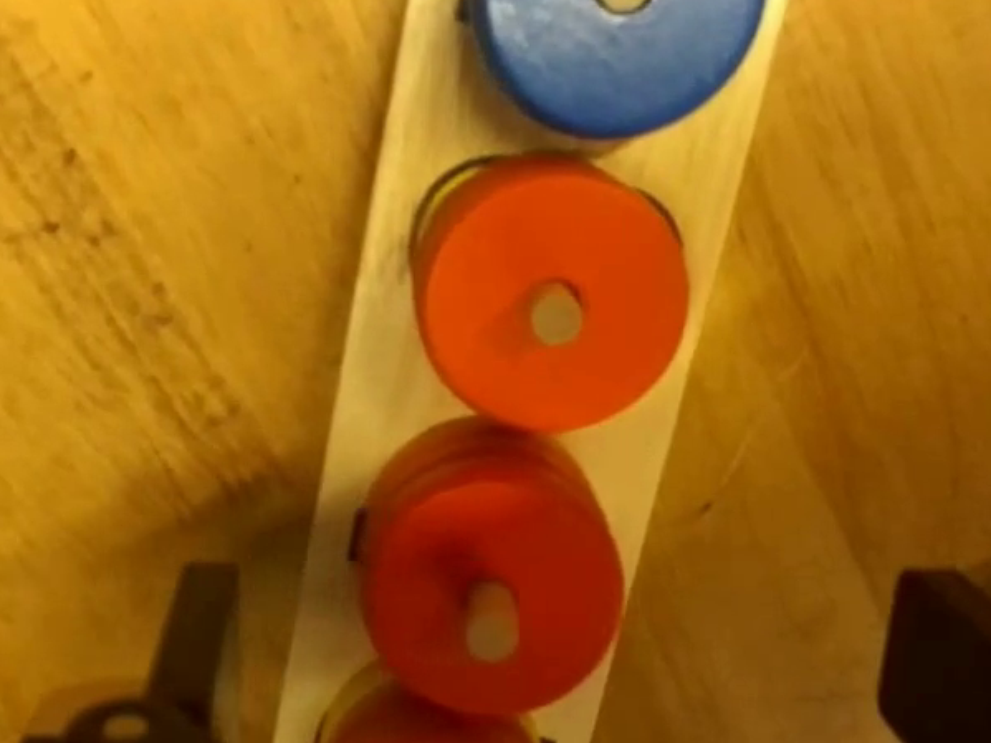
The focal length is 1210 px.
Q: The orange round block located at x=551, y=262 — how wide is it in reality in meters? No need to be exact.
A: 0.04
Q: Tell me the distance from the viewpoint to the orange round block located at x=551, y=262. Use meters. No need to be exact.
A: 0.16
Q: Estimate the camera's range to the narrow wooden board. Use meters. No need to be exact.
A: 0.18
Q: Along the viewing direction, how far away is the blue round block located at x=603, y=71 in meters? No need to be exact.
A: 0.15
